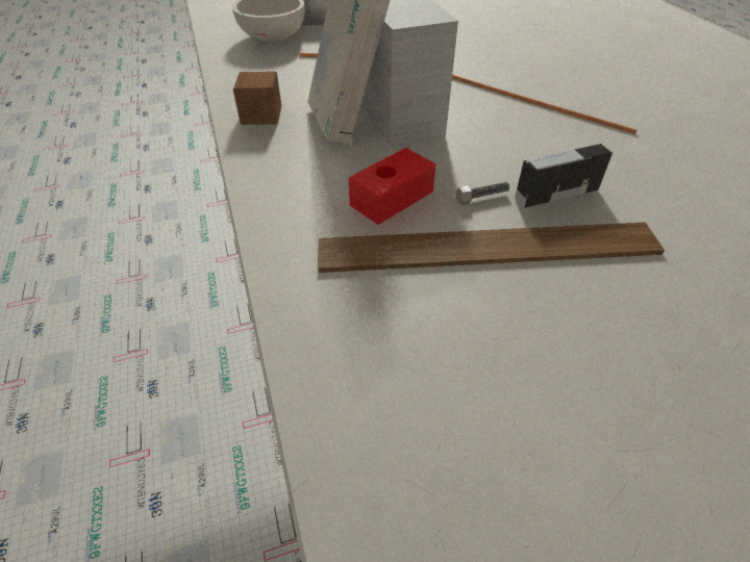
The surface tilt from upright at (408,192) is 0 degrees.
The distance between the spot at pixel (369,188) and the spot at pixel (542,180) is 0.132 m.
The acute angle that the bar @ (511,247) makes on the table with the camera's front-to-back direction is 86 degrees.
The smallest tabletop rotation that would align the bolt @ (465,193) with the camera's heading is 72 degrees.
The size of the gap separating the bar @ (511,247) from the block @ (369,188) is 0.017 m.
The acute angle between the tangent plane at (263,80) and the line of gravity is 90 degrees.
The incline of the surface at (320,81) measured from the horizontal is 72 degrees.
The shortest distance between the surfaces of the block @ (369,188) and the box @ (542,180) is 0.065 m.
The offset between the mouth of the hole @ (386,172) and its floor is 0.008 m.
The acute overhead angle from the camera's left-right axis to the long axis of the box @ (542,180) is 20 degrees.
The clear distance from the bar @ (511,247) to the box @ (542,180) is 0.028 m.
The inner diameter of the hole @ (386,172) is 0.016 m.
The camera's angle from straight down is 44 degrees.
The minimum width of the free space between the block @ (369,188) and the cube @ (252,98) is 0.144 m.
